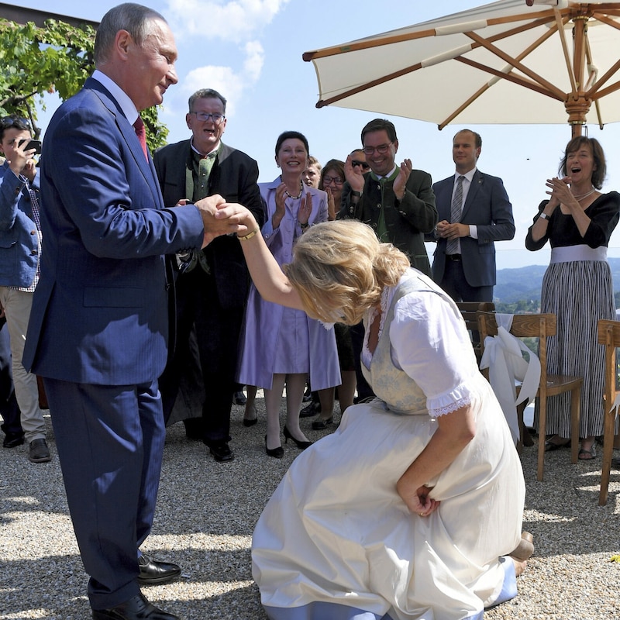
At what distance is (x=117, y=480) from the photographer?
93.8 inches

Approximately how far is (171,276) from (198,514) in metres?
1.66

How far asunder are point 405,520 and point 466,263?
12.0 feet

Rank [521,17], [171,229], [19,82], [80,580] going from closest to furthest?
[171,229] → [80,580] → [521,17] → [19,82]

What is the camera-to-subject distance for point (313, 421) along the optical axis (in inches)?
235

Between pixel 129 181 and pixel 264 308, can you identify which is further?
pixel 264 308

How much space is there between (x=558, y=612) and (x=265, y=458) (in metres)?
2.55

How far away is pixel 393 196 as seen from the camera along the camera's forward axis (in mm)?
5266

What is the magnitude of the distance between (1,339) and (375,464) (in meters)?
3.91

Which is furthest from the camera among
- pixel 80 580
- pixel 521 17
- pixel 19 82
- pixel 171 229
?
pixel 19 82

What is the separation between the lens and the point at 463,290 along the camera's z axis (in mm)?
5969

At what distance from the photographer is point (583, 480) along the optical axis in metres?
4.35

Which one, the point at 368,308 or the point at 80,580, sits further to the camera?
the point at 80,580

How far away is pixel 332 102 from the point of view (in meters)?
5.65

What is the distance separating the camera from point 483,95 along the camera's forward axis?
6254 millimetres

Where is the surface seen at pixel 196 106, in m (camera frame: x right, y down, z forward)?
(-0.76, -1.36, 4.74)

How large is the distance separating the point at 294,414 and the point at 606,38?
3.92 meters

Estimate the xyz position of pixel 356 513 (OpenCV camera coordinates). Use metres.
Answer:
(0.16, 0.71, 2.48)

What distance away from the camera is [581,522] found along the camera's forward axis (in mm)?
3648

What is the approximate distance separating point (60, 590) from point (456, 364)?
6.13ft

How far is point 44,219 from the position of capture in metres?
2.35

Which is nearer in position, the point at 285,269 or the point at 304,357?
the point at 285,269

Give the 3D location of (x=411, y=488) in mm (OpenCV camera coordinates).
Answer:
(351, 615, 2441)
